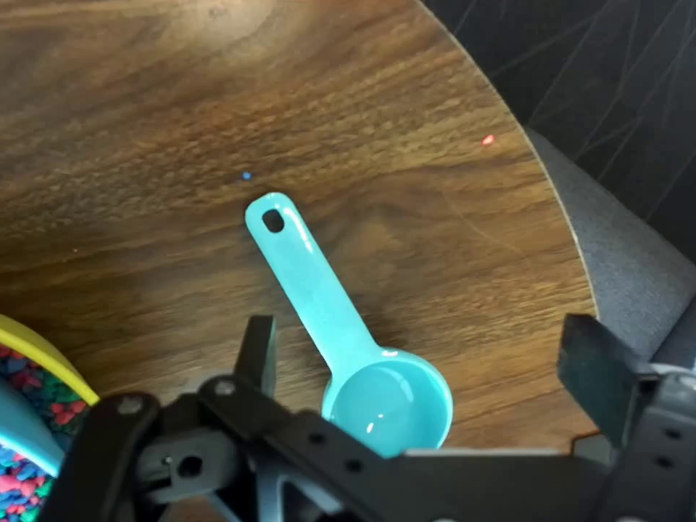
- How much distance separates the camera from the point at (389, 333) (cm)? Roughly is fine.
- 27cm
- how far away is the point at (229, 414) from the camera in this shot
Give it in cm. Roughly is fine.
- 10cm
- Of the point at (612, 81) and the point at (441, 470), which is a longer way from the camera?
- the point at (612, 81)
